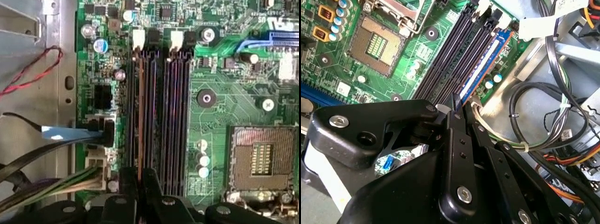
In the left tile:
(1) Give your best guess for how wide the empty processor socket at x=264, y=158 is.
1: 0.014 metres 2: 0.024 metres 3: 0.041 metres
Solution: 3
